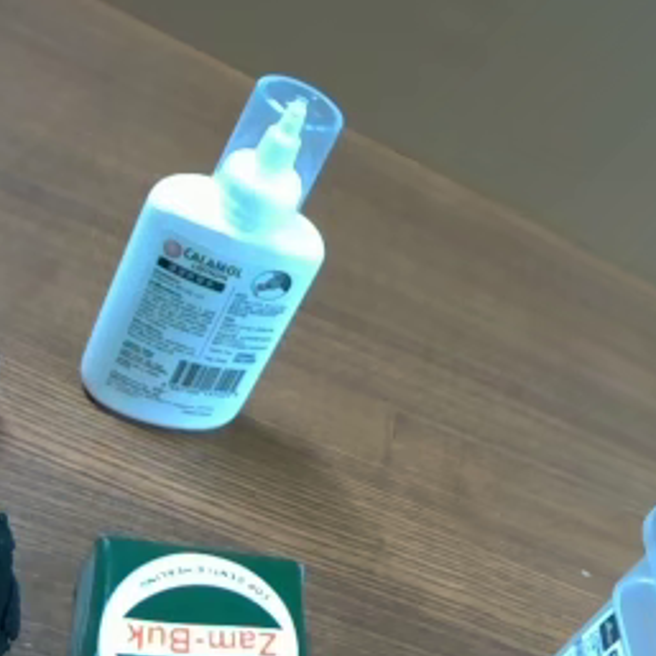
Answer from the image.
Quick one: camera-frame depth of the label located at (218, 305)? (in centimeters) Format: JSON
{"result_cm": 28.1}

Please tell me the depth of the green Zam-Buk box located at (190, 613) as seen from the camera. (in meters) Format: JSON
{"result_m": 0.235}

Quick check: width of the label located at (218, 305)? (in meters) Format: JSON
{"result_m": 0.050}

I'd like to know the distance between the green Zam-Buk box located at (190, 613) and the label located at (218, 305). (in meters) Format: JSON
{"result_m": 0.098}

